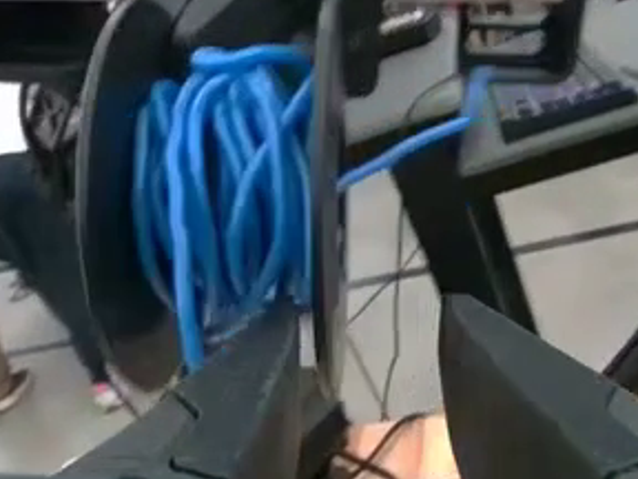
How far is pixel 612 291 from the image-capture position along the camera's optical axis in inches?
82.21

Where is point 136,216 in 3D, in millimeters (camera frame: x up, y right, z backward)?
(4, -31, -121)

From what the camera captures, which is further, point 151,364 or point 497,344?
point 151,364

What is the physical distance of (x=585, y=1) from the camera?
0.20 metres

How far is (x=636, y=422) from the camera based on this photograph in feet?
0.21

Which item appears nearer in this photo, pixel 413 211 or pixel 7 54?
pixel 7 54

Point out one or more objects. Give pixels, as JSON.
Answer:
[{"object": "loose blue strand", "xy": [410, 143]}]

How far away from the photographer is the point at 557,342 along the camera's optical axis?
6.497 feet

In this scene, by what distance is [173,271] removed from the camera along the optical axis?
0.400ft

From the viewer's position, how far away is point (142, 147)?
12.1 centimetres

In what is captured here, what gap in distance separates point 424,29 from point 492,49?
1028 mm

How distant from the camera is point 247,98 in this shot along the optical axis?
0.12m

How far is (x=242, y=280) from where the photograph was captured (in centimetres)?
11.5

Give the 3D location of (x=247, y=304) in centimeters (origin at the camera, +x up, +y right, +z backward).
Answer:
(-1.0, -1.2, -11.5)

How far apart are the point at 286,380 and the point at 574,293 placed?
221.3cm

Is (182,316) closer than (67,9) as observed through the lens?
Yes

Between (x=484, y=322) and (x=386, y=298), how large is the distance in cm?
243.0

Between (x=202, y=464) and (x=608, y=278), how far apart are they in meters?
2.28
